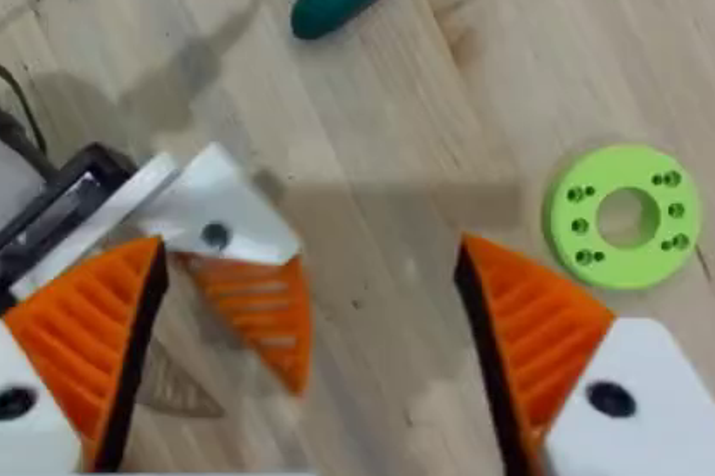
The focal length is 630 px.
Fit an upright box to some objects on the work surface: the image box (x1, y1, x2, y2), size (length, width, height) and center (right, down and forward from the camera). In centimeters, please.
lime green plastic ring: [544, 145, 701, 290], [9.1, 8.6, 1.9], [16.1, -1.3, 41.1] cm

